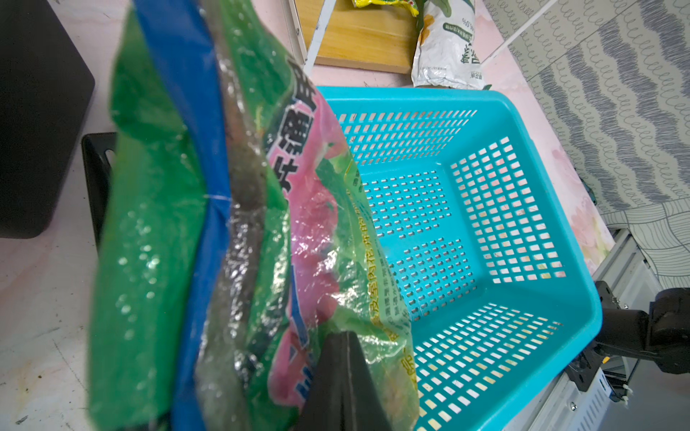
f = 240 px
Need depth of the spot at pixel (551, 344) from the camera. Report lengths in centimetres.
22.5

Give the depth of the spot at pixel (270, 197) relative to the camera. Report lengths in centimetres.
7.7

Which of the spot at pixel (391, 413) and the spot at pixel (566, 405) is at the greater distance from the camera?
spot at pixel (566, 405)

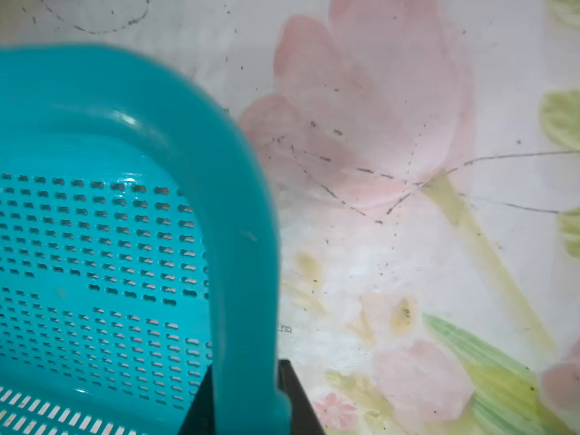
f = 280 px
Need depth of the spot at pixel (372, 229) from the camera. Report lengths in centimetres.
16.0

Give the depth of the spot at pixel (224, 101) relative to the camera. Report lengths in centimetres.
14.6

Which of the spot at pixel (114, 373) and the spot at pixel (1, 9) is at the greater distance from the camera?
spot at pixel (114, 373)

